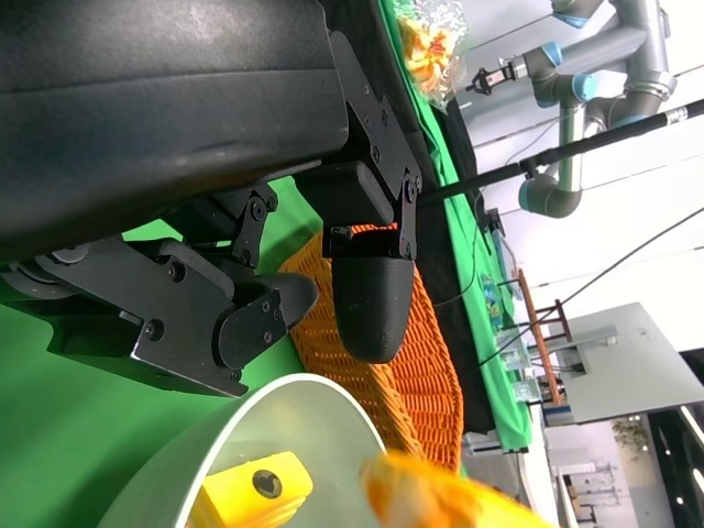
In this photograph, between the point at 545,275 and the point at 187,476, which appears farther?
the point at 545,275

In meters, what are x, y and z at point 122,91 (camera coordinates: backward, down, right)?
(-0.060, -0.025, -0.033)

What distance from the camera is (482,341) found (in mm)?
947

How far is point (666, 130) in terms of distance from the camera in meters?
1.778

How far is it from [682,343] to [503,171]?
1.944 meters

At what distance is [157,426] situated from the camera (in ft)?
0.770

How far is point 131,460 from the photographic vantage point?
21.6 cm

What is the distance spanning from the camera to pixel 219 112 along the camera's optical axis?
0.074m

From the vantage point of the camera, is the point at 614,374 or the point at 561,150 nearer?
the point at 561,150

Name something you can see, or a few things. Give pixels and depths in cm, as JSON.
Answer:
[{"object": "bowl", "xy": [263, 440], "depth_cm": 25.1}, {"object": "basket", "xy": [413, 374], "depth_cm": 50.9}]

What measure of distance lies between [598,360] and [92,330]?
1.625 metres

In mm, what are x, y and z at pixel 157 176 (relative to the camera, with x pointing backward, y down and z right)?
(-66, -14, -31)

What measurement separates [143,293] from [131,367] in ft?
0.060

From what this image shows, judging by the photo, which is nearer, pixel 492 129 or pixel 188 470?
pixel 188 470

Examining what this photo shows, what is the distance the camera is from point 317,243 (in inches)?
13.15

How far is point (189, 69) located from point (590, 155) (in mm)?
2146

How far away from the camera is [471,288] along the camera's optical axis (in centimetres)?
91.9

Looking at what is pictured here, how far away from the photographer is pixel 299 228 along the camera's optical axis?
44.4cm
